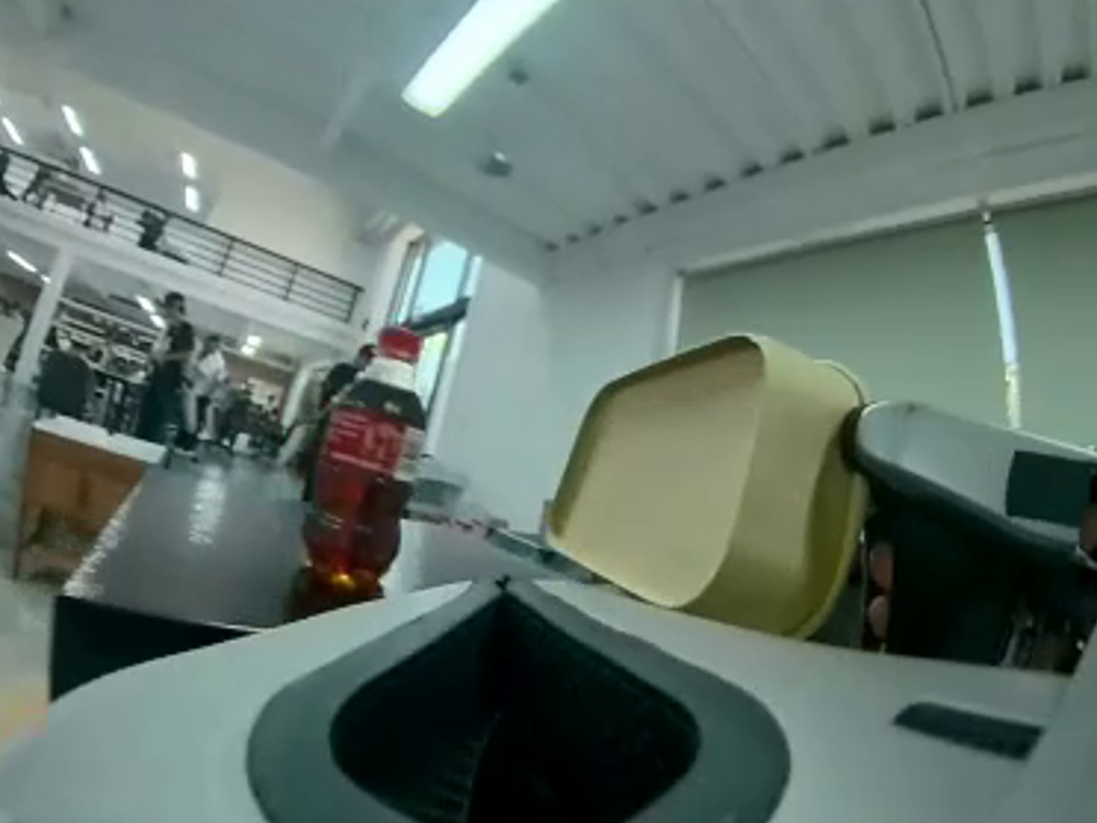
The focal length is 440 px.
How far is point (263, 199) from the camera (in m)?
4.749
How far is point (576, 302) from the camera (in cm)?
325.0
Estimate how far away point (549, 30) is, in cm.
165.3
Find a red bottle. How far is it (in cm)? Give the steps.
Location: (375, 420)
Edges: (323, 447), (414, 470)
Apparent size = √((414 - 323)² + (470 - 447)²) = 94 px
Actual size ≈ 5.8 cm
Distance = focal length · actual size / apparent size = 440 · 5.8 / 94 = 27.1 cm
